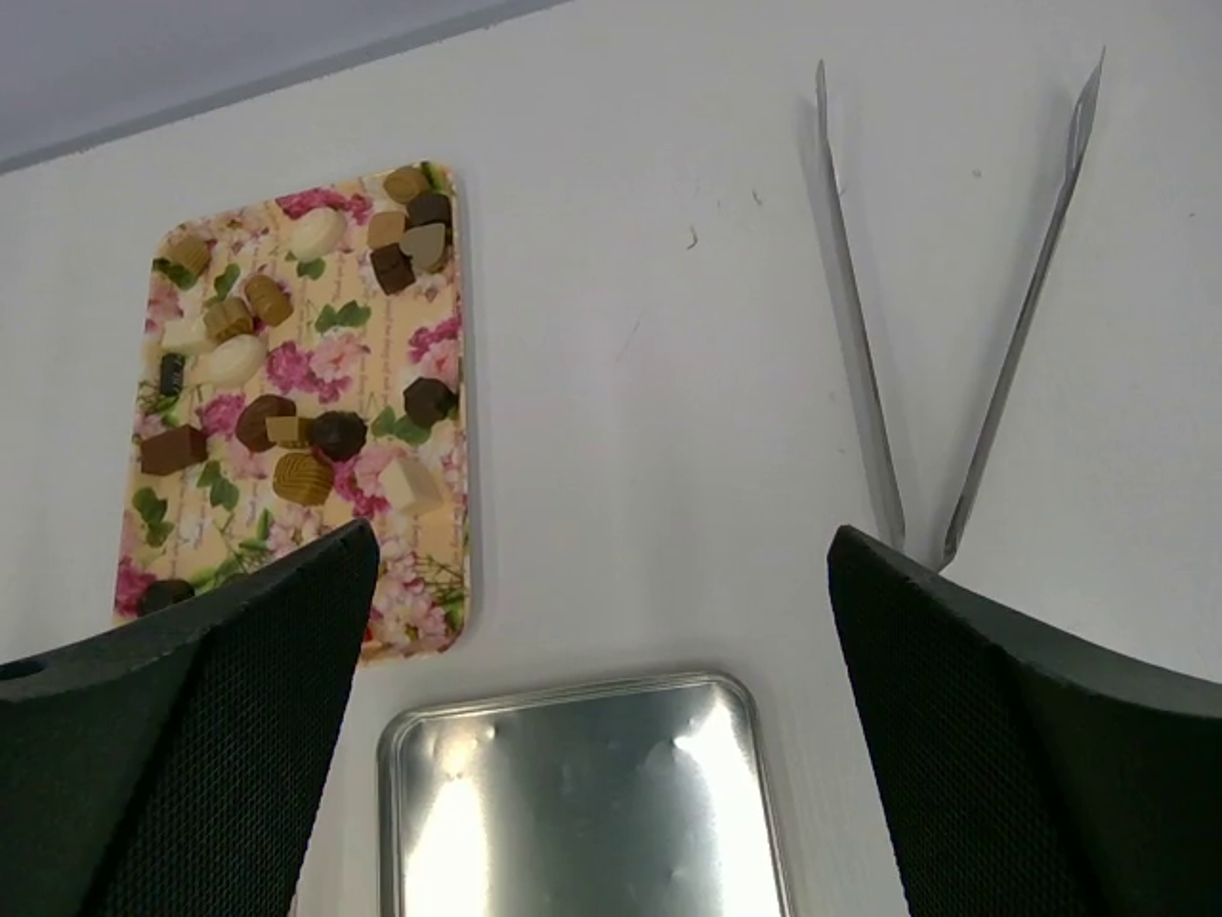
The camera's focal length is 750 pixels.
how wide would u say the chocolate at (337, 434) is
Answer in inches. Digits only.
1.1
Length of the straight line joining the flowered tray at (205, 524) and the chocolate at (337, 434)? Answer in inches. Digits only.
3.9
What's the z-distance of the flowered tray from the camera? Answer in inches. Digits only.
16.7
